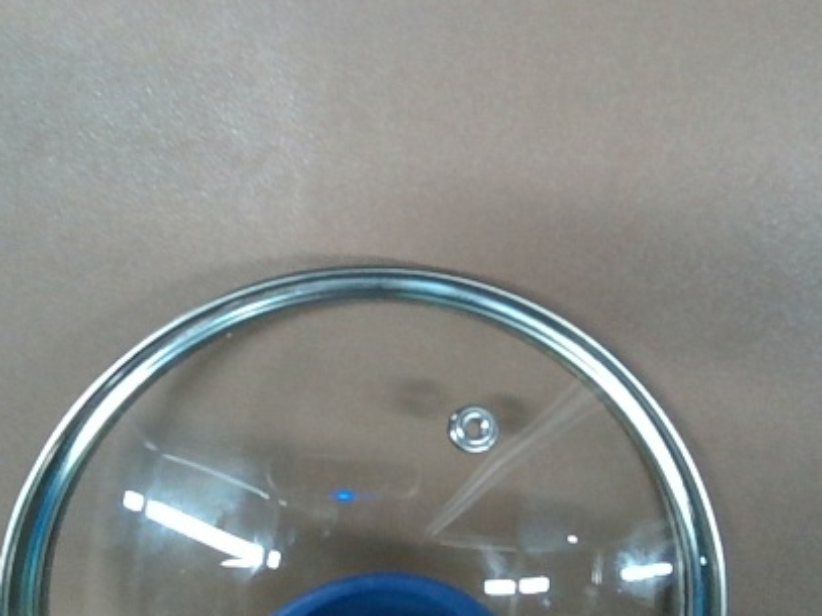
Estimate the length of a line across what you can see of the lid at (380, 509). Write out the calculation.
Physical size: about 17.5 cm
Edge pixels: (17, 508), (710, 510)
Apparent size = sqrt((710 - 17)^2 + (510 - 508)^2) = 693 px
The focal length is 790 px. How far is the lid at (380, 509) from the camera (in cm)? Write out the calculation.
Distance = focal length * physical size / apparent size = 790 * 17.5 / 693 = 19.9 cm
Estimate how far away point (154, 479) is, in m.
0.205
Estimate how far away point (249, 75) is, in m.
0.179
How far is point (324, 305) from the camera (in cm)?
19.2
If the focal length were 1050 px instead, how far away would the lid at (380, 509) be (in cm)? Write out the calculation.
Distance = focal length * physical size / apparent size = 1050 * 17.5 / 693 = 26.5 cm
